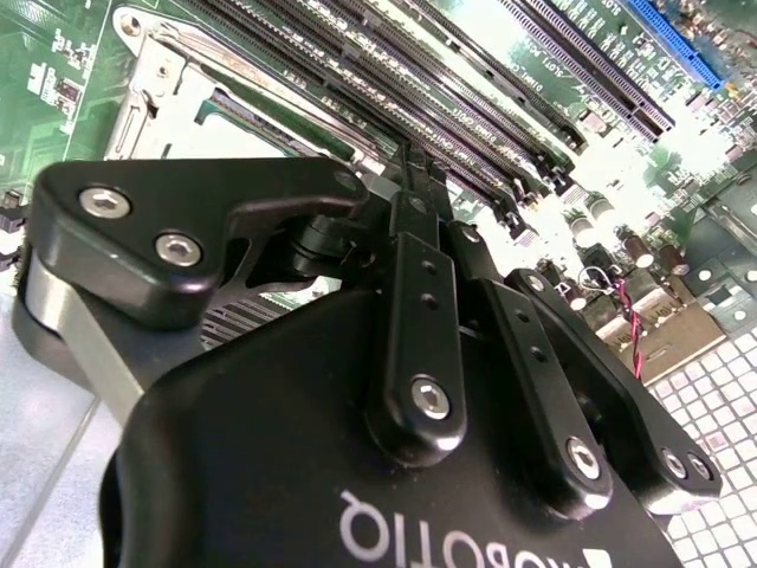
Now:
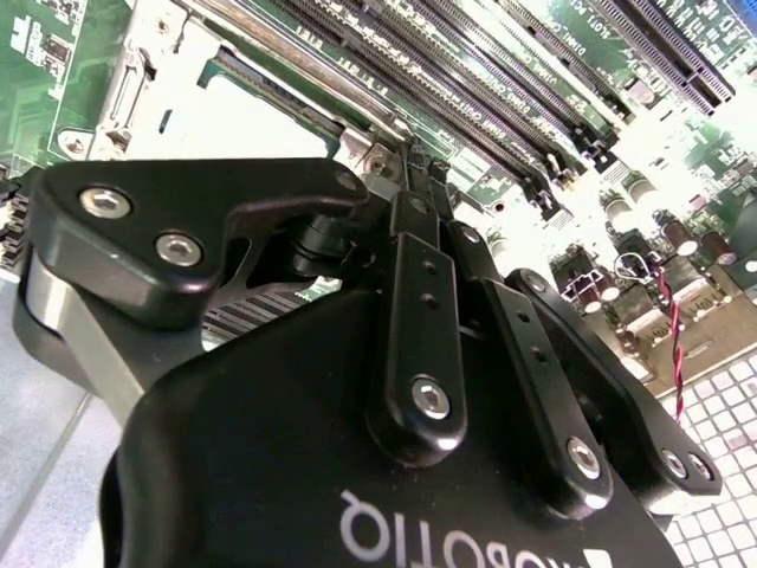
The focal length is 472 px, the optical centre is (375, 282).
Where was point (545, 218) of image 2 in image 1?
[513, 237]
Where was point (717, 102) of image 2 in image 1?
[659, 131]
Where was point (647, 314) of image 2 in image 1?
[612, 322]
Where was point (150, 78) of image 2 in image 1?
[152, 116]
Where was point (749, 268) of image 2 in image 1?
[702, 277]
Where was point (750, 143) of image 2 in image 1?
[694, 165]
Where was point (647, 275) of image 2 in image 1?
[609, 286]
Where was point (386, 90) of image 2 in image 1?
[365, 124]
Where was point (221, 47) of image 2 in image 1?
[216, 89]
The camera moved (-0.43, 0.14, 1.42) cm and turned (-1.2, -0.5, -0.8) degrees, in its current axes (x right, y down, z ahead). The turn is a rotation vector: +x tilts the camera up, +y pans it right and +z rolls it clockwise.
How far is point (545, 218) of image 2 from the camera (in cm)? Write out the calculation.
Match in image 1: (513, 237)
Lens distortion: small
Without the rotation = (513, 237) rotated by (1.2, 0.5, 0.8) degrees = (518, 229)
Disparity in x = 518 − 545 = -27 px
Pixels from centre = 518 − 375 = 143 px
Depth = (focal length × move right − pixels from centre × move ahead) / disparity = (472 × (-0.43) − 143 × 1.42) / (-27) = (-202.96 − 203.06) / (-27) = -406.02 / (-27) = 15.0 cm
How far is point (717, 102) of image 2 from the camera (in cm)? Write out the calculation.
Match in image 1: (659, 131)
Lens distortion: small
Without the rotation = (659, 131) rotated by (1.2, 0.5, 0.8) degrees = (669, 123)
Disparity in x = 669 − 717 = -48 px
Pixels from centre = 669 − 375 = 294 px
Depth = (focal length × move right − pixels from centre × move ahead) / disparity = (472 × (-0.43) − 294 × 1.42) / (-48) = (-202.96 − 417.48) / (-48) = -620.44 / (-48) = 12.9 cm
